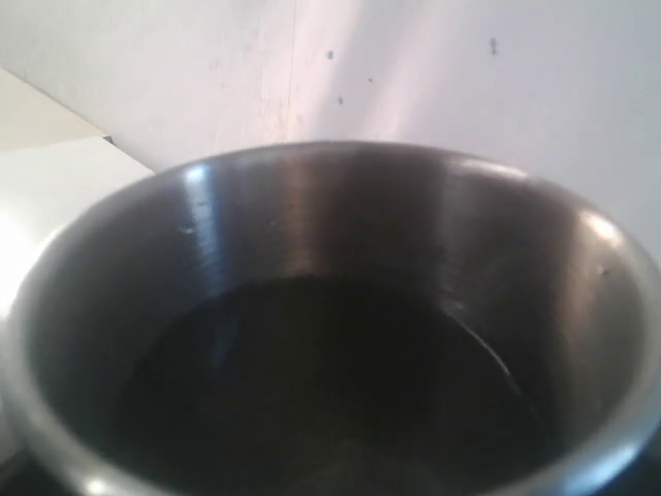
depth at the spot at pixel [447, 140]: 0.423 m
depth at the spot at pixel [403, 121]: 0.454 m
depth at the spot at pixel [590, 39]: 0.322 m
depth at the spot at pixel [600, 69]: 0.322 m
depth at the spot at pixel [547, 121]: 0.355 m
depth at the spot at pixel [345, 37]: 0.483 m
